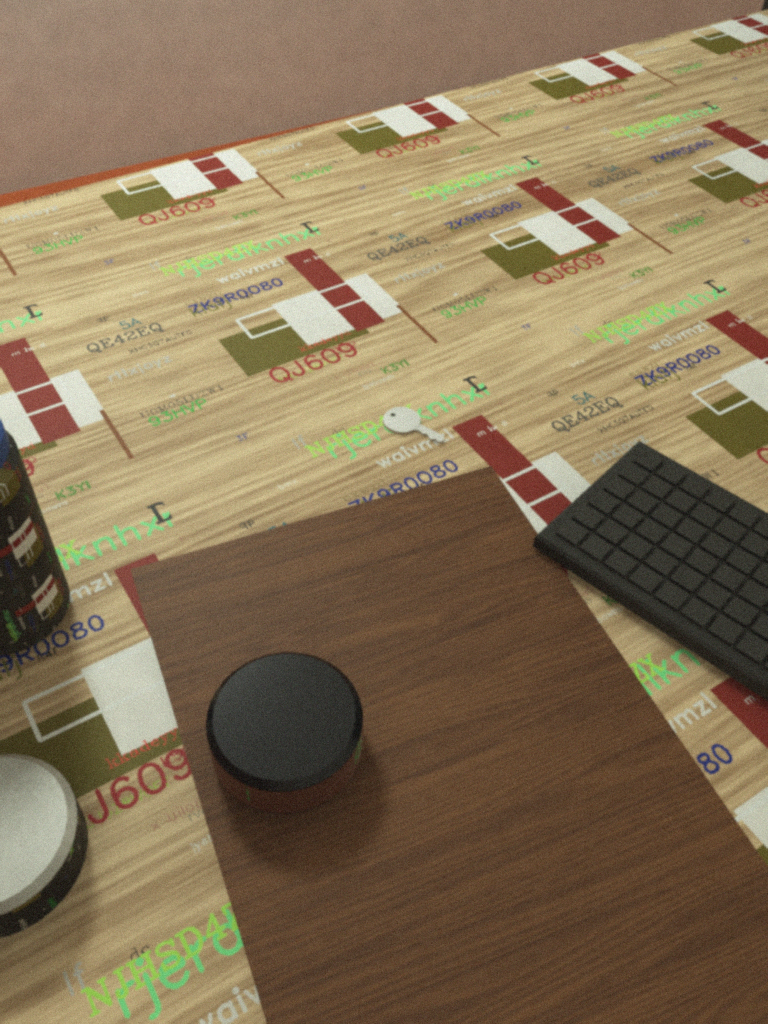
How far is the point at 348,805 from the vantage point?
506 millimetres

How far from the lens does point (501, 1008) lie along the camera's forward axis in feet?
1.444

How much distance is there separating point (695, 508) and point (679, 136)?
59.9cm

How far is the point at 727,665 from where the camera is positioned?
56.2 centimetres

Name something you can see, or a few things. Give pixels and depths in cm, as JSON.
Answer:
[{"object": "key", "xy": [408, 423], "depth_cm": 71.1}]

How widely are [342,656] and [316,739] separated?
0.084 meters

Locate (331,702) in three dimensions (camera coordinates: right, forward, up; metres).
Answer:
(-0.029, 0.508, -0.104)

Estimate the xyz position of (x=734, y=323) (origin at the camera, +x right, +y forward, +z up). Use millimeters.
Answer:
(306, 813, 165)

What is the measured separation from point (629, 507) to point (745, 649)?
0.125 metres

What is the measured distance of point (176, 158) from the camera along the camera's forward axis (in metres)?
2.704

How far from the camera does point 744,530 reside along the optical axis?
626 millimetres

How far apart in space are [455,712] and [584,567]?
0.441ft

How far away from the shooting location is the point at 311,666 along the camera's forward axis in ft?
1.717

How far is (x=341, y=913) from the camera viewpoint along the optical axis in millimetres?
467

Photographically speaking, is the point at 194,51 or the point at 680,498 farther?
the point at 194,51

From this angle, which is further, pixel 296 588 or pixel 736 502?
pixel 736 502

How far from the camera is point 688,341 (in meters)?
0.794

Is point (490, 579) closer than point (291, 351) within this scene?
Yes
